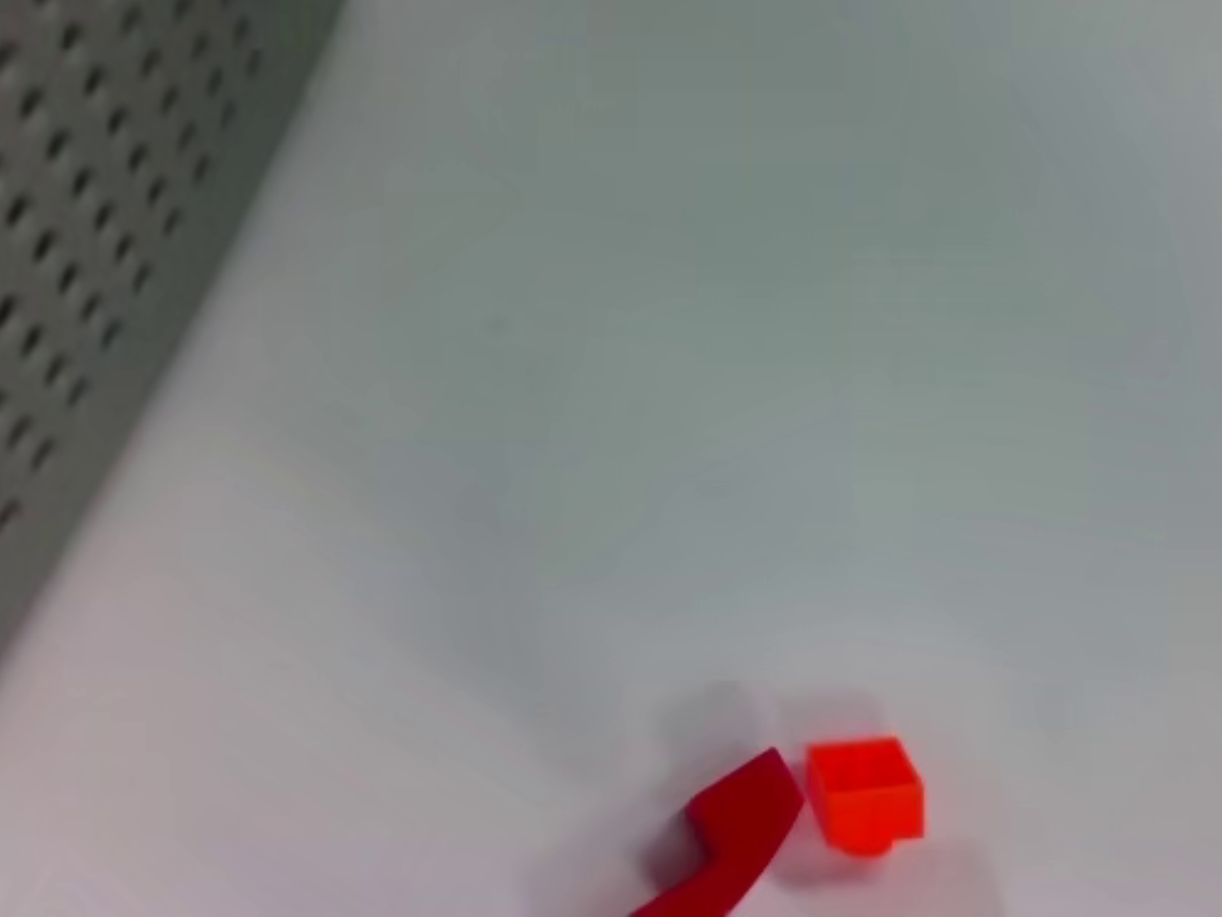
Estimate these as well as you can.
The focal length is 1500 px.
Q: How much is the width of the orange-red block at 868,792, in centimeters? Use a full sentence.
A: Edge to edge, the orange-red block at 868,792 spans 1.7 centimeters.
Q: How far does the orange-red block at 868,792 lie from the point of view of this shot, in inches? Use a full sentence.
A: The orange-red block at 868,792 appears at a camera distance of 9.1 inches.
